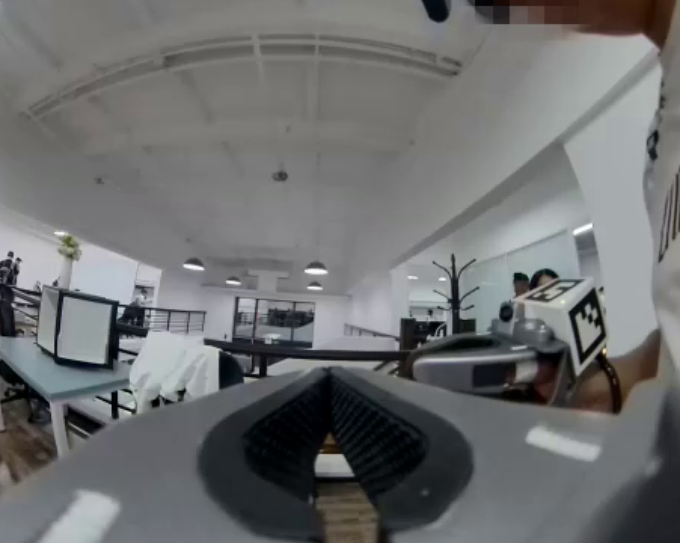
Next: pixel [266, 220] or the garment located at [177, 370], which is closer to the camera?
the garment located at [177, 370]

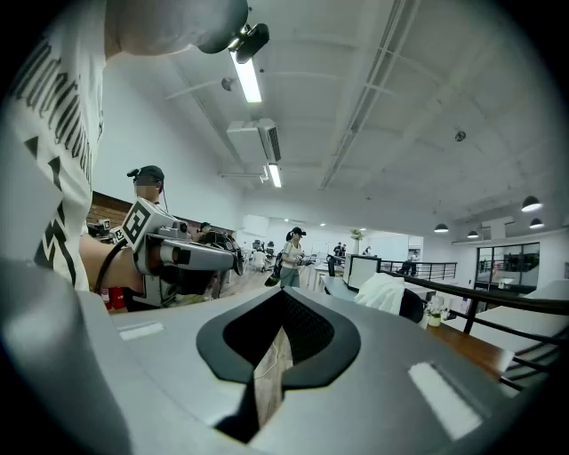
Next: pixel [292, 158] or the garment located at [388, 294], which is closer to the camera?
the garment located at [388, 294]

